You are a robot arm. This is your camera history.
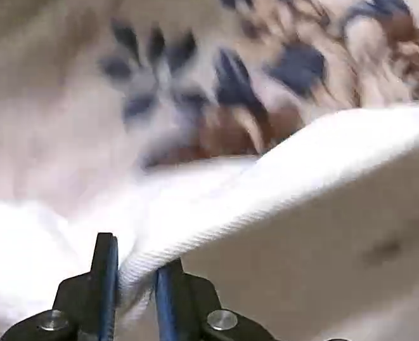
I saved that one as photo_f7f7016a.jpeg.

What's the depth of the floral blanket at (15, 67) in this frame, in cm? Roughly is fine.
23

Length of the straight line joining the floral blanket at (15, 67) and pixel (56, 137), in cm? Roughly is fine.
6

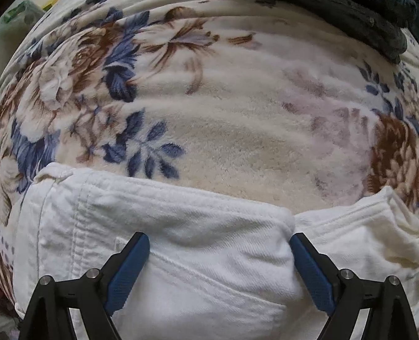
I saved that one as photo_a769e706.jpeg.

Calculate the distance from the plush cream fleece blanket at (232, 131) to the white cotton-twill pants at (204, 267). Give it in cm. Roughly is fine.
10

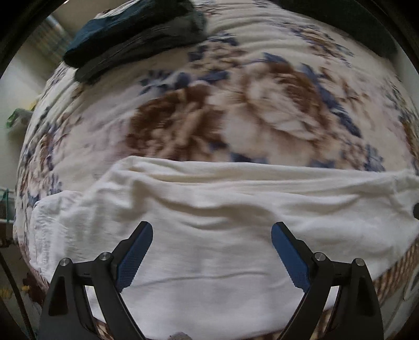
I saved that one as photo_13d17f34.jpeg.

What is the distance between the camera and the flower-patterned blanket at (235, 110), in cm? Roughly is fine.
22

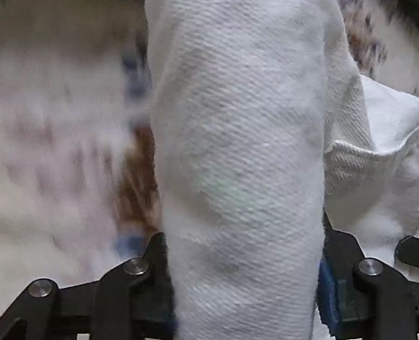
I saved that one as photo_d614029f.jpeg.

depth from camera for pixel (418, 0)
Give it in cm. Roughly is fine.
64

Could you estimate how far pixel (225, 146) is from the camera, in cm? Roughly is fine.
8

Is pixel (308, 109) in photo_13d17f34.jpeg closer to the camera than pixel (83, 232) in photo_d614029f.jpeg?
Yep

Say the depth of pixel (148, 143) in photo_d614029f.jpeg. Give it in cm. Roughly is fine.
31

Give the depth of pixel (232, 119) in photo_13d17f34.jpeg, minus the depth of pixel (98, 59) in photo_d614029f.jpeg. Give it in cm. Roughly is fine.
-6

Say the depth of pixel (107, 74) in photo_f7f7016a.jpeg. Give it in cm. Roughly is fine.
25

